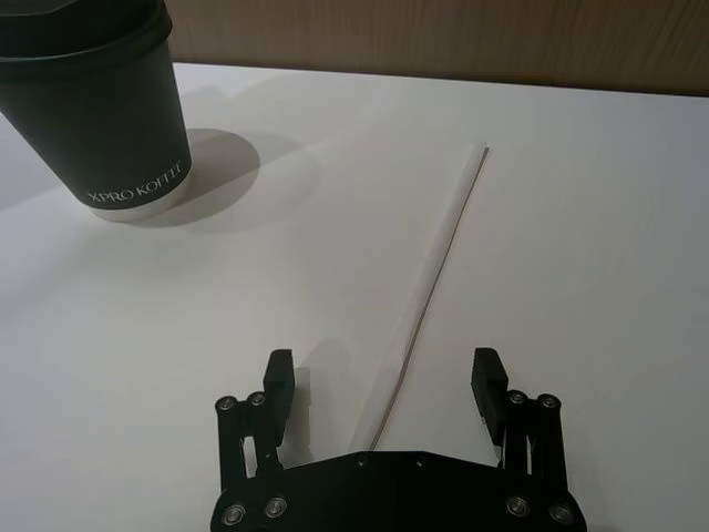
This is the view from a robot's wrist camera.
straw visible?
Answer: yes
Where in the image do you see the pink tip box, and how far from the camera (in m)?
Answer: pink tip box not visible
